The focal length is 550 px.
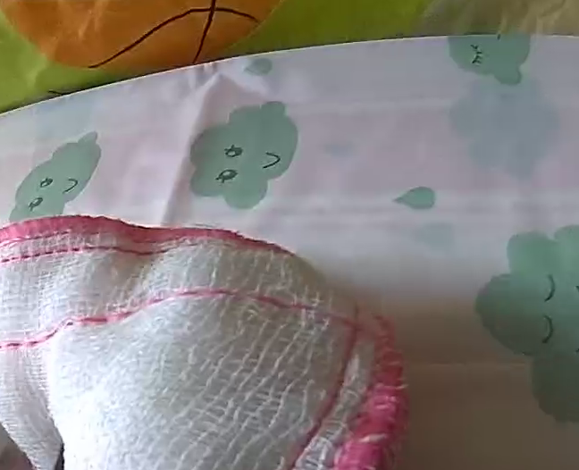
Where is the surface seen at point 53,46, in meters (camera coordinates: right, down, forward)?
(-0.115, -0.101, 0.252)

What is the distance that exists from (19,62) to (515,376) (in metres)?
0.270

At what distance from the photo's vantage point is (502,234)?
0.164m

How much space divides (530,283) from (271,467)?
0.347ft

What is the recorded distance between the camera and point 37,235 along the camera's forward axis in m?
0.121

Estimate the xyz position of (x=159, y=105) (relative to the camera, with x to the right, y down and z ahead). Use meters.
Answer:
(-0.061, -0.065, 0.260)

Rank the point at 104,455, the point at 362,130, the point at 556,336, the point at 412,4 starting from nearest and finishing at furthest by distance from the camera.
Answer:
the point at 104,455, the point at 556,336, the point at 362,130, the point at 412,4

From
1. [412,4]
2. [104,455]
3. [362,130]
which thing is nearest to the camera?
[104,455]

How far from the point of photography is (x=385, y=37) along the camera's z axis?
26.1 centimetres

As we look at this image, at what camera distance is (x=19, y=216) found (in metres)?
0.227

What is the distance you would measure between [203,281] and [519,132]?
0.497 ft

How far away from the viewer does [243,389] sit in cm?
8.4

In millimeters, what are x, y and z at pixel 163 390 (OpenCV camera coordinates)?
(-20, 25, 83)

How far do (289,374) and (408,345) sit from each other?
64 mm

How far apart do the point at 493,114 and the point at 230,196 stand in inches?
4.38

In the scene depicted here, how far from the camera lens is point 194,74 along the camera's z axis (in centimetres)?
26.7

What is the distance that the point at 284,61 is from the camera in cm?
25.9

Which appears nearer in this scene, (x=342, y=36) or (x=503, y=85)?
(x=503, y=85)

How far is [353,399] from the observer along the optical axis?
3.40 inches

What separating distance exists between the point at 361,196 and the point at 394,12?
0.117 meters

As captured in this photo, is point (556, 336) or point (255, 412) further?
point (556, 336)

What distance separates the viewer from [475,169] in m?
0.188

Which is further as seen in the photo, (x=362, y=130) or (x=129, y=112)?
(x=129, y=112)
